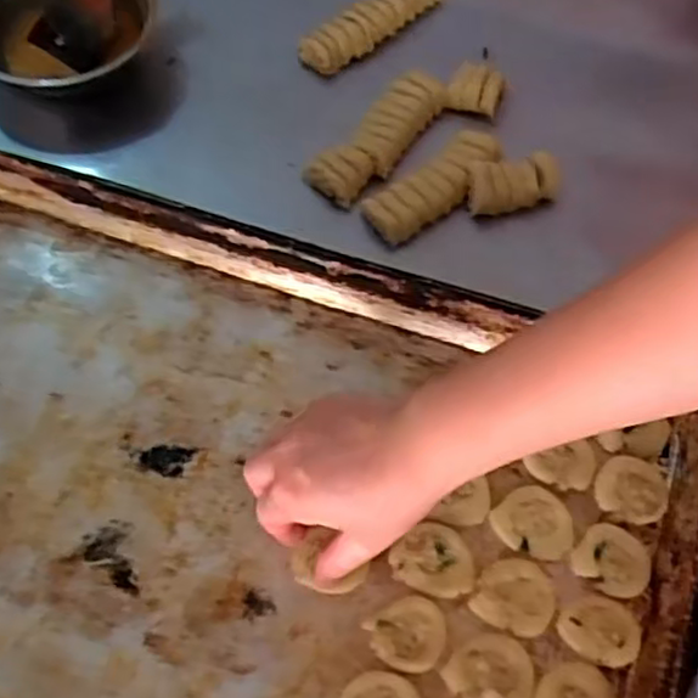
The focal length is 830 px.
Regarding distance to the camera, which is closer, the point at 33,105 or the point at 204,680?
the point at 204,680

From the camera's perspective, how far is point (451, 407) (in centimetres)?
42.8

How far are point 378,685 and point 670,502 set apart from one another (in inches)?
8.66

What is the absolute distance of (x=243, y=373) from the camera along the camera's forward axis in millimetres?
594

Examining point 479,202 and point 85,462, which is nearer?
point 85,462

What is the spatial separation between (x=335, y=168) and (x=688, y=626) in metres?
0.428

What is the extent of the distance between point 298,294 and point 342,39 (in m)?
0.277

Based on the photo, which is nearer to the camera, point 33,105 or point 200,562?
point 200,562

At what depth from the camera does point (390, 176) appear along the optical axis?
2.295 feet

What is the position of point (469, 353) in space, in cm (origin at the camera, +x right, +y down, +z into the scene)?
(8.7, 0.3, 59.7)

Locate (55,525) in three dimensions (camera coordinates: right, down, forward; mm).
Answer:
(-189, 114, 540)

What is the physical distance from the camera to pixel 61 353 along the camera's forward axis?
601 mm

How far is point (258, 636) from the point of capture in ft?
1.676

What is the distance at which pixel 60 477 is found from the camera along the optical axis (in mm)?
557

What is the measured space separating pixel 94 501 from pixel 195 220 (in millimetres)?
209

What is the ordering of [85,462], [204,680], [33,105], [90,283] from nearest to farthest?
[204,680] < [85,462] < [90,283] < [33,105]

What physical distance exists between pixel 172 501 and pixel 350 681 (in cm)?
16.2

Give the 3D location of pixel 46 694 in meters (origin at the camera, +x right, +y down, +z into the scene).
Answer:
(-0.179, 0.205, 0.497)

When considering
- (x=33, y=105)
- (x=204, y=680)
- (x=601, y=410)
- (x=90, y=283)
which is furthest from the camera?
(x=33, y=105)

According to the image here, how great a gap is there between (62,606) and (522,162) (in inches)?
18.64

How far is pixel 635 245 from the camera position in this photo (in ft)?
2.225

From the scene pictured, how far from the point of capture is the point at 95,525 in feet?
1.774

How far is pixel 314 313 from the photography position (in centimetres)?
61.4
